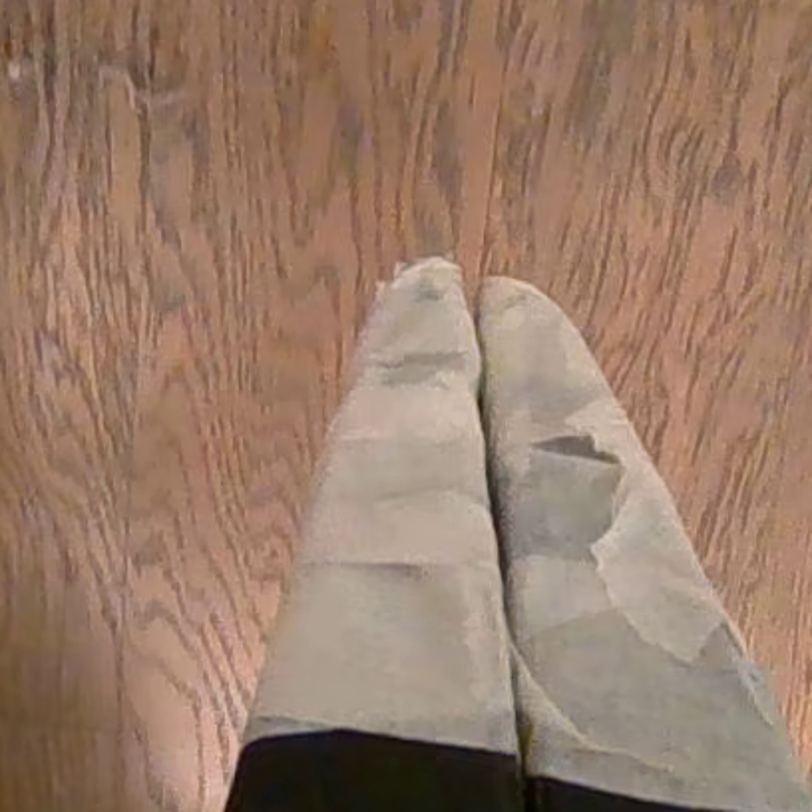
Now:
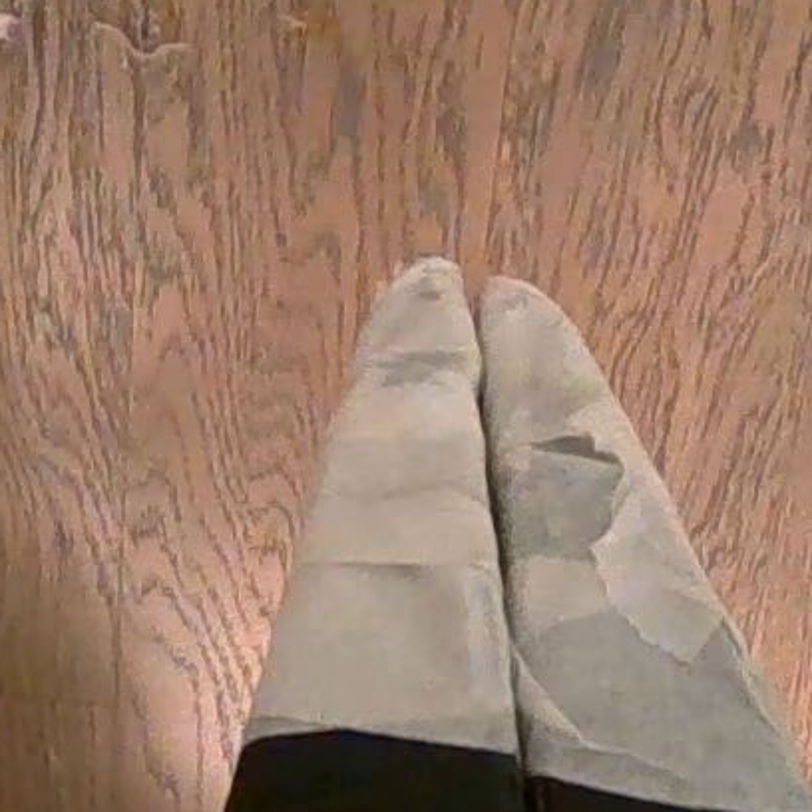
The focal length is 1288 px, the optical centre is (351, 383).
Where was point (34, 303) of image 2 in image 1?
[42, 335]
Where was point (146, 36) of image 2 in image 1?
[152, 78]
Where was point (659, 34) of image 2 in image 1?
[644, 75]
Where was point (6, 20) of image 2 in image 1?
[18, 63]
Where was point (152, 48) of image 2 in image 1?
[158, 90]
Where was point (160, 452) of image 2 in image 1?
[163, 479]
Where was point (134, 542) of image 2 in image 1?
[137, 569]
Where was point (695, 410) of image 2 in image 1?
[683, 440]
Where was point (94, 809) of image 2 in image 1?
out of view
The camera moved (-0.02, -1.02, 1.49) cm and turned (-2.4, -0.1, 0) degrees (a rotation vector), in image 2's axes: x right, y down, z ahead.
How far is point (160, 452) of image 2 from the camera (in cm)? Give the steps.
Match in image 1: (163, 479)
Lens distortion: small
Corrected for the turn = (163, 479) rotated by (2.4, 0.1, 0) degrees = (166, 425)
Shift in y = 425 − 452 = -27 px
Pixels from centre = 425 − 383 = 42 px
Depth = (focal length × move down − pixels from centre × move ahead) / shift = (1288 × (-1.02) − 42 × 1.49) / (-27) = (-1313.76 − 62.58) / (-27) = -1376.34 / (-27) = 51.0 cm
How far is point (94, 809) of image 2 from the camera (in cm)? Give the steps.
Match in image 1: out of view, so can't triangulate
Depth ≈ 55.2 cm
